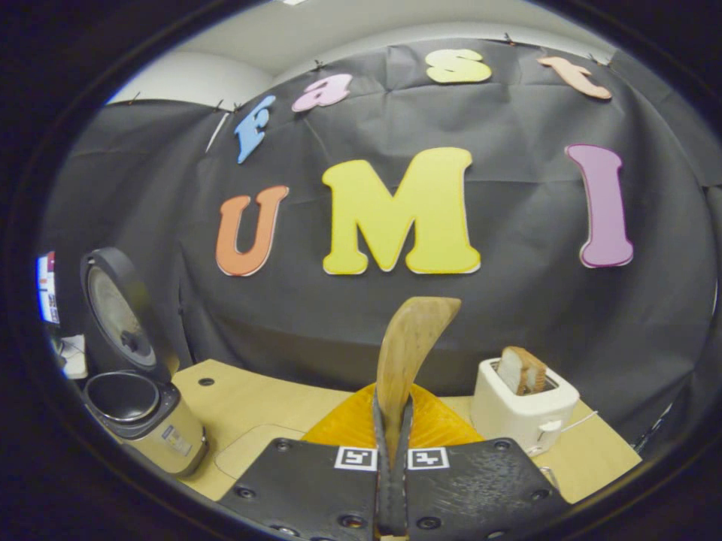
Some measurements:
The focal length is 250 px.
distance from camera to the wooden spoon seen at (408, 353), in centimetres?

about 10.2 cm

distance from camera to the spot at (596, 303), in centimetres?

about 33.0 cm

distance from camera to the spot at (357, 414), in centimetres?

about 9.5 cm

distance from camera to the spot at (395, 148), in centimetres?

about 52.6 cm

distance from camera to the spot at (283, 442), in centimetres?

about 6.4 cm

